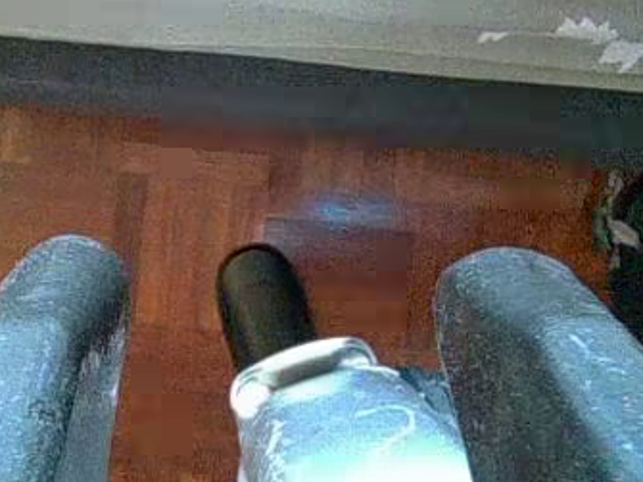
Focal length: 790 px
Q1. dist the spot at (603, 456) to the spot at (179, 456) in mm? Reply in plain English.
A1. The segment joining the spot at (603, 456) and the spot at (179, 456) has a length of 665 mm.

Q2. Estimate the distance from the camera to the spot at (198, 450). (Unit: mm) Reply in plain English.
A2. Judging by eye, the spot at (198, 450) is 689 mm from the camera.

Q3. Quick one: depth of the spot at (179, 456) in mm? Reply in plain English.
A3. Along the camera's viewing axis, the spot at (179, 456) is 689 mm out.

Q4. please estimate depth for the spot at (12, 350)
(Unit: mm) Reply in plain English.
A4. Relative to the camera, the spot at (12, 350) sits at a depth of 67 mm.

Q5. From this vantage point, how far off is the spot at (603, 456) in mm? Reply in plain English.
A5. Seen from the camera, the spot at (603, 456) lies at a depth of 65 mm.

Q6. Between the spot at (630, 363) and the spot at (43, 200), which is at greater depth? Reply in plain English.
A6. As for the spot at (630, 363) and the spot at (43, 200), the farther away is the spot at (43, 200).

Q7. Camera-to-spot at (640, 427) range in mm? Reply in plain English.
A7. The scene depth at the spot at (640, 427) is 66 mm.

